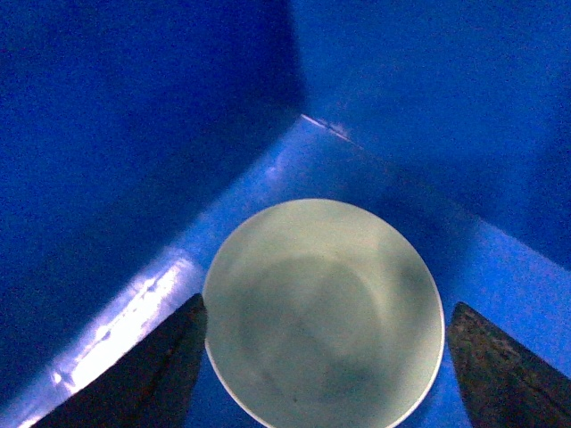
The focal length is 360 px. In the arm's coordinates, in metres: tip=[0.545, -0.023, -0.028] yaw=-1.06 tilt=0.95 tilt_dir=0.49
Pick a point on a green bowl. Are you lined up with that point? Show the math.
Green bowl: at (323, 312)
Where the gripper would land if lowered straight down: (301, 345)
Offset right in the image ≈ 0.013 m
Offset up in the image ≈ 0.020 m
Image right, in the arm's axes = (cos(yaw), sin(yaw)) = (cos(-1.06), sin(-1.06)) = (0.489, -0.872)
Image up, in the arm's axes = (-sin(yaw), cos(yaw)) = (0.872, 0.489)
Move = offset right × image right + offset up × image up = 0.013 × (0.489, -0.872) + 0.020 × (0.872, 0.489) = (0.024, -0.002) m
New position = tip + move = (0.545, -0.023) + (0.024, -0.002) = (0.569, -0.025) m
Length of the move = √(0.024² + (-0.002)²) = 0.024 m
Lined up (within 0.02 m)? 0.024 ≥ 0.02, so no
